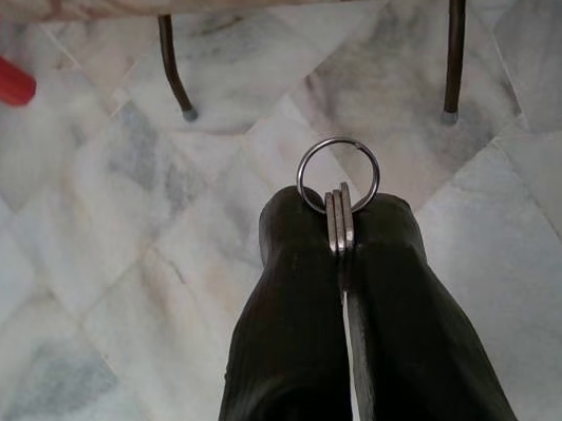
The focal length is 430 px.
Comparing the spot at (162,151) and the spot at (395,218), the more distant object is the spot at (162,151).
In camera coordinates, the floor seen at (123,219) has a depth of 83.9 centimetres.
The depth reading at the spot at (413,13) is 75.5 centimetres.
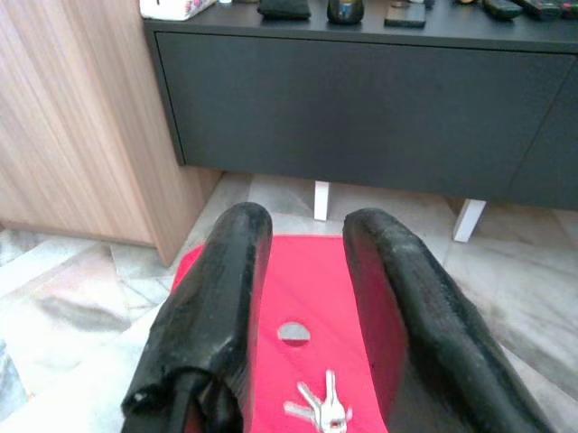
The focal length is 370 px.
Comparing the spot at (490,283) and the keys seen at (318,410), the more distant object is the spot at (490,283).
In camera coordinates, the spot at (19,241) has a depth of 105.0 centimetres.
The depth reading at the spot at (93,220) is 91.0 centimetres.
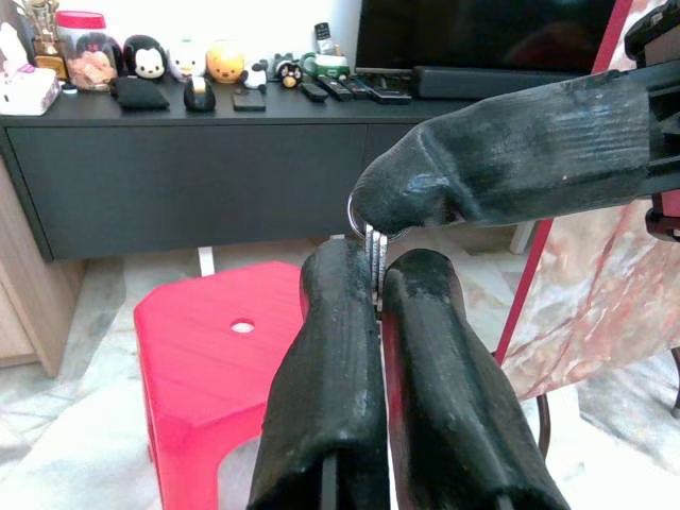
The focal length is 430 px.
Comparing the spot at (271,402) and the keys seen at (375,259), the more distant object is the keys seen at (375,259).
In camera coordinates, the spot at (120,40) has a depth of 116.3 centimetres.
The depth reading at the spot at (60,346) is 105.9 centimetres.
